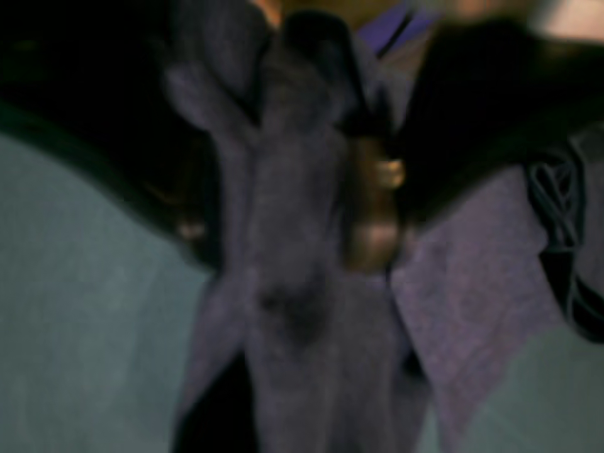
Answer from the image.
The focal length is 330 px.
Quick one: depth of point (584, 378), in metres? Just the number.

0.378

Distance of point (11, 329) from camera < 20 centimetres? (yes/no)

Yes

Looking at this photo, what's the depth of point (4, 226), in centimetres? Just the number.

8.3

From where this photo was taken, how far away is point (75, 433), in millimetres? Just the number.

89

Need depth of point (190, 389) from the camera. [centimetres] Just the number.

10.5

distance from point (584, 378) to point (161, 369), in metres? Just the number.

0.458

